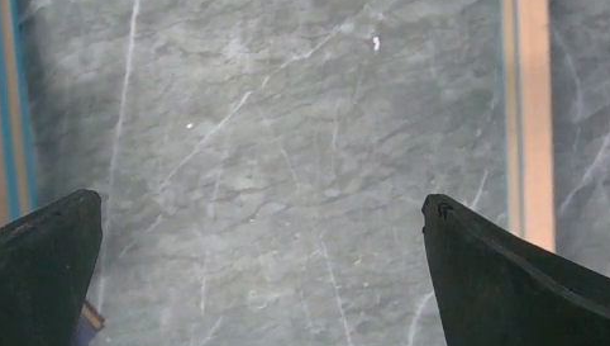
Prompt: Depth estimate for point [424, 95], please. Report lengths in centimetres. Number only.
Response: 32.7

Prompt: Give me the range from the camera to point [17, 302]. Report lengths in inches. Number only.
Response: 4.0

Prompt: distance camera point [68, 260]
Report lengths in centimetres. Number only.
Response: 12.5

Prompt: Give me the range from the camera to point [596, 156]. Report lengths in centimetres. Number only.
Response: 32.0

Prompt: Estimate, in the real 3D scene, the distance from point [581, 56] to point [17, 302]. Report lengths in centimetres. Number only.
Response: 30.7

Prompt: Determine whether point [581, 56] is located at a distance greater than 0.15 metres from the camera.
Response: Yes.

